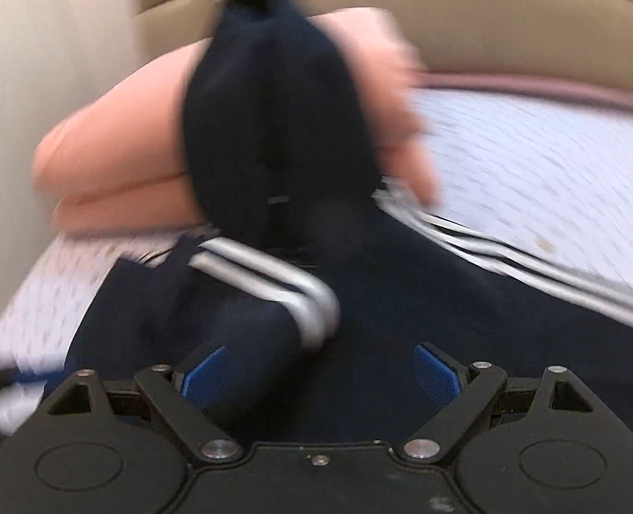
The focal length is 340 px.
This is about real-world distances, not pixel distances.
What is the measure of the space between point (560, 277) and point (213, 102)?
399mm

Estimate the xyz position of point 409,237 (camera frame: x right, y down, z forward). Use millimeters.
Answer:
(83, -17, 299)

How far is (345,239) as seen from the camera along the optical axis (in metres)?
0.305

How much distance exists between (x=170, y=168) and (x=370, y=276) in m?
0.282

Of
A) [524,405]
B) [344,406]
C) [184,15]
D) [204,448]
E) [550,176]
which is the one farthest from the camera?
[184,15]

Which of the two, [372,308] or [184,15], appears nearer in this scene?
[372,308]

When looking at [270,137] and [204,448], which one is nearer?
[204,448]

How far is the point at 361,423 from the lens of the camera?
0.759 feet

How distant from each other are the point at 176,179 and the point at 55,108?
1208 millimetres

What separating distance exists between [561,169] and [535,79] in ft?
1.311

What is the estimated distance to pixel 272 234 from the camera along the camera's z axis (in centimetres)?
32.1

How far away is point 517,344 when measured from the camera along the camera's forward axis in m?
0.246

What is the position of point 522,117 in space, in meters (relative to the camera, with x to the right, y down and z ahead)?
(0.438, -0.302, 0.596)

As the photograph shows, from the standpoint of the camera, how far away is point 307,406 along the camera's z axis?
0.244 metres

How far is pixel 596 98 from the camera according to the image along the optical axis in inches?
23.86

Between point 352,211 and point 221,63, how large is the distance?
0.699 ft

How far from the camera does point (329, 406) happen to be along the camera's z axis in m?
0.244

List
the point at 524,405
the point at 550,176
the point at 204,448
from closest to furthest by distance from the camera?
the point at 204,448 → the point at 524,405 → the point at 550,176

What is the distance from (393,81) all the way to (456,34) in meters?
0.557

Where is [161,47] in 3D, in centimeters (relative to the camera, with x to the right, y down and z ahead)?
(-45.1, -61.1, 78.8)

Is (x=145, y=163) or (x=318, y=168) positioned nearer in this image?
(x=318, y=168)

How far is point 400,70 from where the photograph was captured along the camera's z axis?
303 mm

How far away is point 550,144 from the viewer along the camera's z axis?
50.6cm
